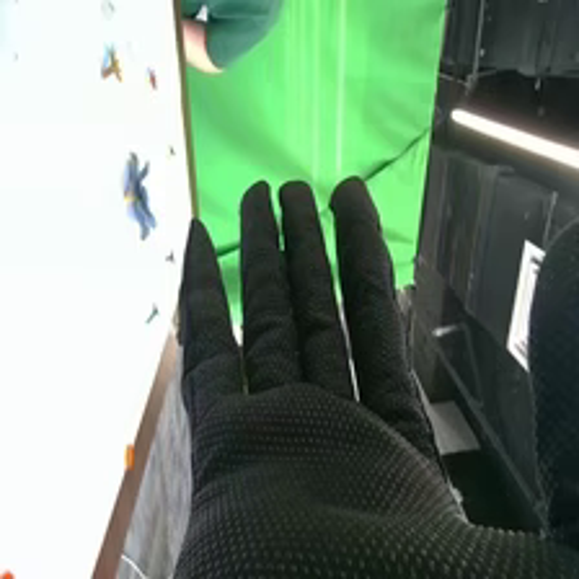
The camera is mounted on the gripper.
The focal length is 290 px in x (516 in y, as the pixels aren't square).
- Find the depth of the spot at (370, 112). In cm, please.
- 125.1cm.
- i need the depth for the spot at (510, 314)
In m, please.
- 1.614m.
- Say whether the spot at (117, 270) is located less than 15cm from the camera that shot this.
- No.
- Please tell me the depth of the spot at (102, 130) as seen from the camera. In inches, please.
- 9.2in.
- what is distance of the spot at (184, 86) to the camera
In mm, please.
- 485mm.
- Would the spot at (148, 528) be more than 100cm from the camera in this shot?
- Yes.
